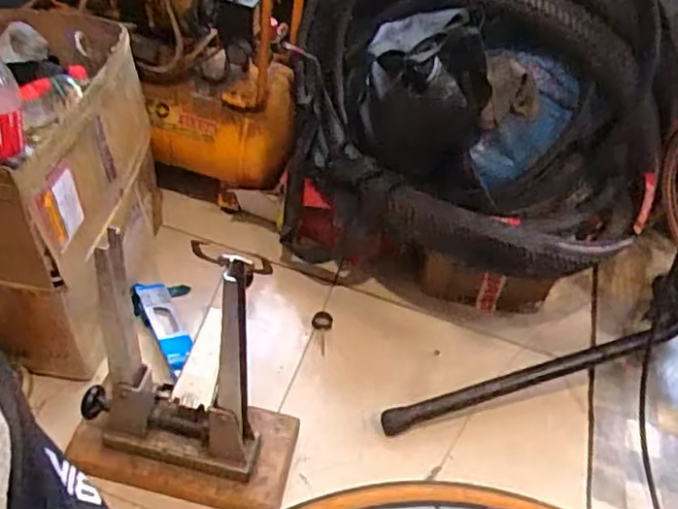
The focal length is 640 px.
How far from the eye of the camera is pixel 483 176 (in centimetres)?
130.8

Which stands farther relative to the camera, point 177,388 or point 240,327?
point 177,388

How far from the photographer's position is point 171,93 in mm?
1339

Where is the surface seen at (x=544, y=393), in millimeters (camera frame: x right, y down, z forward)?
(421, 285, 1331)

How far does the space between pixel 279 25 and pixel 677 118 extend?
2.733 ft

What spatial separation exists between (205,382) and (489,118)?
0.72 m

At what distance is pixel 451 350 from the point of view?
4.526 ft

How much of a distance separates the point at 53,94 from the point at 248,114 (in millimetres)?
397

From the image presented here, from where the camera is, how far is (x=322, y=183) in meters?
1.34

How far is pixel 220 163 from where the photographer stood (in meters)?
1.39

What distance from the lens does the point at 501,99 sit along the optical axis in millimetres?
1225

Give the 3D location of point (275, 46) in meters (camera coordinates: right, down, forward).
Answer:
(-0.133, -0.434, 1.325)

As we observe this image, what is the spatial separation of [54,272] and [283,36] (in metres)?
0.66

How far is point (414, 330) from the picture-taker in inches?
55.34

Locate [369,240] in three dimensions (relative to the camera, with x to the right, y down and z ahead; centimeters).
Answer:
(6.7, -3.1, 141.3)

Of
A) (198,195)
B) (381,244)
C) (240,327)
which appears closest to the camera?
(240,327)

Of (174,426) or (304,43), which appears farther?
(304,43)

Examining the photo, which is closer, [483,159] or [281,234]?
[483,159]

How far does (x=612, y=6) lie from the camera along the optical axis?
116.2 cm

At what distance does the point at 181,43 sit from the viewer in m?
1.31

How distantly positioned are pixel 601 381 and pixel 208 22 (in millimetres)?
1113

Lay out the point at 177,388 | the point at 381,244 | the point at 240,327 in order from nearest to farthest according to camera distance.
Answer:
the point at 240,327 < the point at 177,388 < the point at 381,244

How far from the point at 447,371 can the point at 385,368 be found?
0.13 metres
